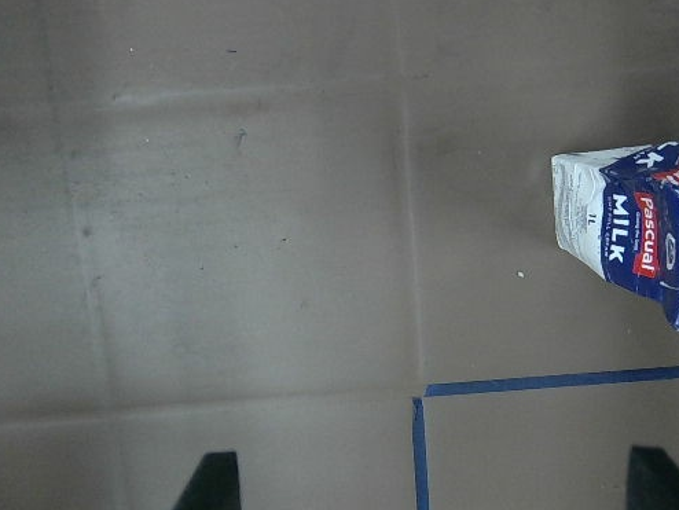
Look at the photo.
From this vantage point, how far off is the spot at column 501, row 304 (mm)? Answer in a sentence. I'd estimate 485 mm.
From this vantage point, how far off is the spot at column 312, row 287 (mm)? Answer in a sentence. I'd estimate 493 mm.
From this vantage point, how far off is the spot at column 308, row 340 (mm)? Answer in a sentence. I'd estimate 501 mm.
From this vantage point, how far off is the spot at column 571, row 198 (mm)? Answer in a sentence. I'd estimate 411 mm.
